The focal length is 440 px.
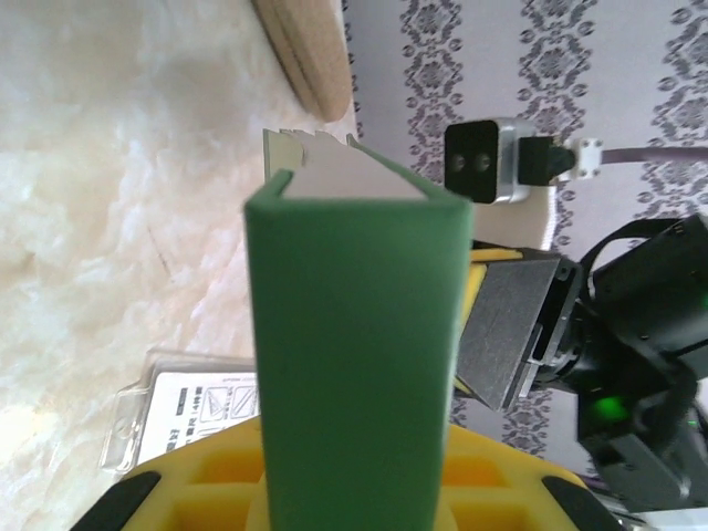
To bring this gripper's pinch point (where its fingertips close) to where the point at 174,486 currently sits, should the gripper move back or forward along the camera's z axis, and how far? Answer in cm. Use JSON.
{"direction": "back", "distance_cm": 3.3}

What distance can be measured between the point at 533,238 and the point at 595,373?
0.289ft

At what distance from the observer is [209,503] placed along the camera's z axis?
0.059 m

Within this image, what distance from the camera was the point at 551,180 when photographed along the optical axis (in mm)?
205

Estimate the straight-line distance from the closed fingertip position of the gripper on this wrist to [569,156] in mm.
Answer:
180

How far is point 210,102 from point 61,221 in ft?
0.436

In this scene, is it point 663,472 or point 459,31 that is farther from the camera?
point 459,31

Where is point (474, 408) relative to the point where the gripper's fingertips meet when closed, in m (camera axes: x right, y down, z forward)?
(0.209, 0.196, 0.623)

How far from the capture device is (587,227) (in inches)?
20.73

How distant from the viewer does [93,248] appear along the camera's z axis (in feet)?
0.758

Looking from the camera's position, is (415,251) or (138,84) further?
(138,84)

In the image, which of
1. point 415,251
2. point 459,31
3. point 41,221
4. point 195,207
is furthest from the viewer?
point 459,31

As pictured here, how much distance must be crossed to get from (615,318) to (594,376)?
1.57 inches

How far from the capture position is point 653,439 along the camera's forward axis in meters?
0.220

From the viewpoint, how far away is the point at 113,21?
0.229 metres

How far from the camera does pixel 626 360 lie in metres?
0.235

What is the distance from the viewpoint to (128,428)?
260 millimetres

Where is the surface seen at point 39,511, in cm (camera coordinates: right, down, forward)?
(-15.5, 12.2, 21.7)

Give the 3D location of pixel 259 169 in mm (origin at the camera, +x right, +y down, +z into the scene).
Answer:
(-71, -81, 353)

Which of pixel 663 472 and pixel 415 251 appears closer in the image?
pixel 415 251

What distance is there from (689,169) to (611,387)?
350mm

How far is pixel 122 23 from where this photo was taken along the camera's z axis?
233 millimetres

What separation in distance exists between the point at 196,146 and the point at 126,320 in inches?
4.77

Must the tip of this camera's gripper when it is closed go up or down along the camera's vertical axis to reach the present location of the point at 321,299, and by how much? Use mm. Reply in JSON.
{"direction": "up", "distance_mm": 31}

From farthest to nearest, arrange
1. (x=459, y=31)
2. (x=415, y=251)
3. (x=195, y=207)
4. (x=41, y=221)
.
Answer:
(x=459, y=31) → (x=195, y=207) → (x=41, y=221) → (x=415, y=251)

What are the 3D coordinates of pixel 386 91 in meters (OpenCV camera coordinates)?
(0.050, -0.224, 0.548)

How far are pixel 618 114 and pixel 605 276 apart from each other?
32.2 cm
